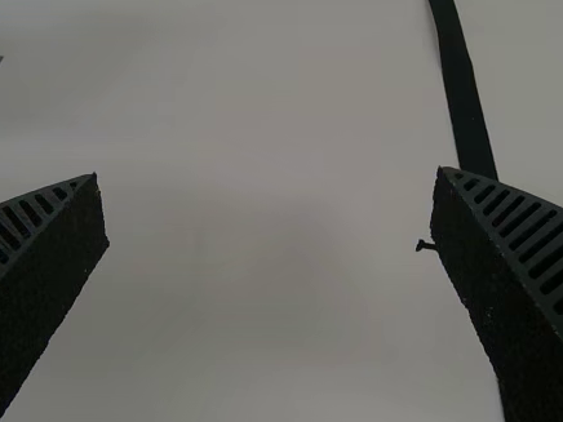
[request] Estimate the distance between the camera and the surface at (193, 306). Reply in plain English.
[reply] Relative to the camera, the surface at (193, 306) sits at a depth of 291 mm.
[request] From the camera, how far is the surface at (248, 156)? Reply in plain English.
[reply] Seen from the camera, the surface at (248, 156) lies at a depth of 351 mm.
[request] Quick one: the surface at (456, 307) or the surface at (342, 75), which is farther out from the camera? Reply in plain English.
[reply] Depth comparison of the surface at (342, 75) and the surface at (456, 307): the farther is the surface at (342, 75).
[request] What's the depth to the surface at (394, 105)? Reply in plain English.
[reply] Along the camera's viewing axis, the surface at (394, 105) is 377 mm out.
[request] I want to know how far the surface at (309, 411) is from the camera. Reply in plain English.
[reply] In camera coordinates, the surface at (309, 411) has a depth of 258 mm.
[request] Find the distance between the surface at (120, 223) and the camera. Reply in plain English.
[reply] The range from the camera to the surface at (120, 223) is 323 mm.
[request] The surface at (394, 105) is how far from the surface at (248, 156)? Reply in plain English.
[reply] Straight-line distance, the surface at (248, 156) to the surface at (394, 105): 118 mm.
